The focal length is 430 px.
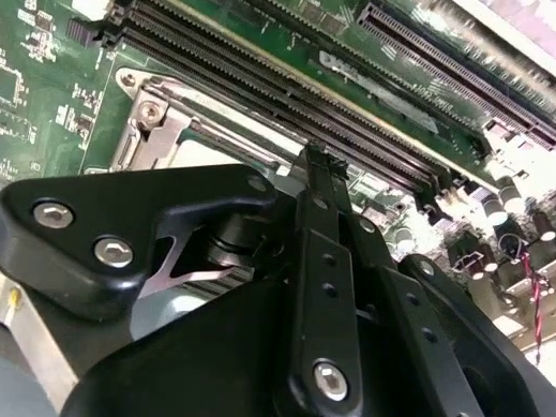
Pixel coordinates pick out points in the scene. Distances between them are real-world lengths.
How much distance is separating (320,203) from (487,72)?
0.253ft

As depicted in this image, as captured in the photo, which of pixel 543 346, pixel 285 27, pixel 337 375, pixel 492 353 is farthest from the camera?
pixel 543 346

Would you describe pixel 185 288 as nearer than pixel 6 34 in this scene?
No

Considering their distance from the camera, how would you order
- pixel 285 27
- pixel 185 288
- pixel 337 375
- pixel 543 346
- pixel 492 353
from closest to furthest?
pixel 337 375, pixel 492 353, pixel 285 27, pixel 543 346, pixel 185 288

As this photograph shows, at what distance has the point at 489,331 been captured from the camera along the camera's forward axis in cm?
9.8

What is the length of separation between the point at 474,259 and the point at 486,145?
0.208 ft

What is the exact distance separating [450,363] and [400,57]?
0.105 m

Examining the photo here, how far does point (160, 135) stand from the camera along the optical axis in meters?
0.166

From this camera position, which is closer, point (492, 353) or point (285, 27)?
point (492, 353)

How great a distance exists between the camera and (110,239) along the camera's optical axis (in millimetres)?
74

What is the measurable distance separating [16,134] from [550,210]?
0.235 m

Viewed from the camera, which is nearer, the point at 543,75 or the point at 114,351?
the point at 114,351

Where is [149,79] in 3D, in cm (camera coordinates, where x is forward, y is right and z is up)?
(15.7, -4.7, 4.8)

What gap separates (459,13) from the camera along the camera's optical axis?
5.24 inches

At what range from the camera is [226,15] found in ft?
0.380

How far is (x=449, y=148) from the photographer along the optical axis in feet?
0.460

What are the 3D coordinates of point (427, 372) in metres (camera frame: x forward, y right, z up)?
(0.071, 0.025, -0.028)

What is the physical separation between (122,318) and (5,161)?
15.9cm

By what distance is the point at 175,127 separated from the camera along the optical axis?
0.163 metres

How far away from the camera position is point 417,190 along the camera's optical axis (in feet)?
0.587

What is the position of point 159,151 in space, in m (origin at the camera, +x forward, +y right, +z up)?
(0.172, -0.048, 0.023)

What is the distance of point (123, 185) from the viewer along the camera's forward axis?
0.088 m
